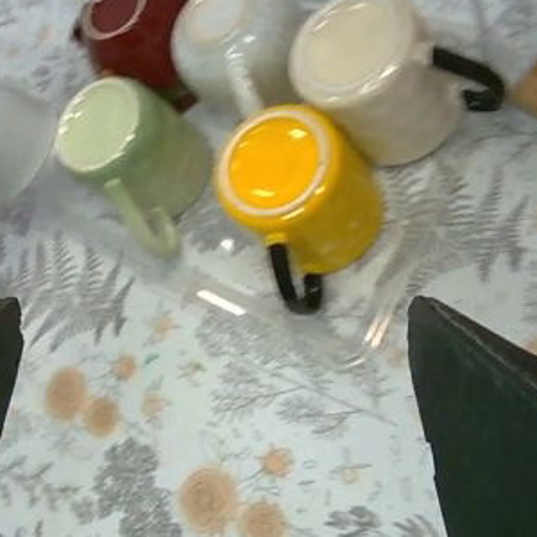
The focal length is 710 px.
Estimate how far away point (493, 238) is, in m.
0.43
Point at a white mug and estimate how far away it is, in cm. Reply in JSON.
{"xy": [367, 67], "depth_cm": 40.6}
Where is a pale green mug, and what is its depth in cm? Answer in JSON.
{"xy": [124, 140], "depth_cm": 47.6}
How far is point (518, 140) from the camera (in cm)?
44.2
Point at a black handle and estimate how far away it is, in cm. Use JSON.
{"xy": [308, 305], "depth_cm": 44.5}
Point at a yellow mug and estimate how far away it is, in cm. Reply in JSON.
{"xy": [292, 179], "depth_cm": 40.9}
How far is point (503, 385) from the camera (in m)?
0.10
